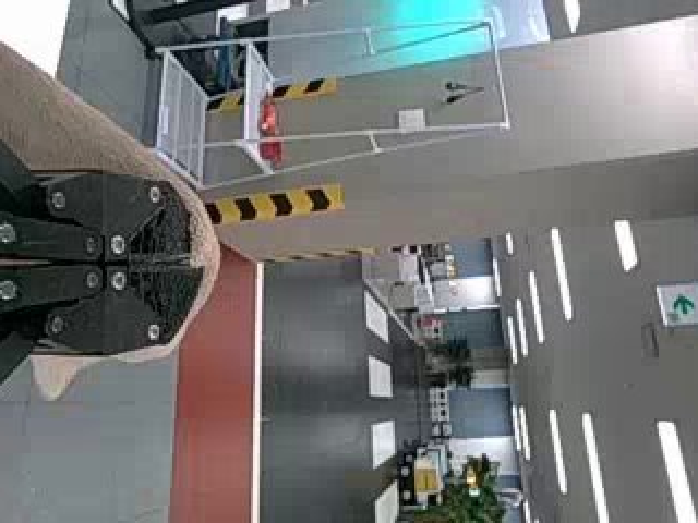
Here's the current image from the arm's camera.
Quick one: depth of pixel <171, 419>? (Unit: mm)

2118 millimetres.

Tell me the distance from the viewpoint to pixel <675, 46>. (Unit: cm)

203.2 centimetres.

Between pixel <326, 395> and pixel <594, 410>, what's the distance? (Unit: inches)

124.1 inches.

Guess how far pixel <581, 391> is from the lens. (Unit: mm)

5835 millimetres.

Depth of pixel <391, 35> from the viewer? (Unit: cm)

243.9 centimetres.

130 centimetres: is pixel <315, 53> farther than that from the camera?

Yes.

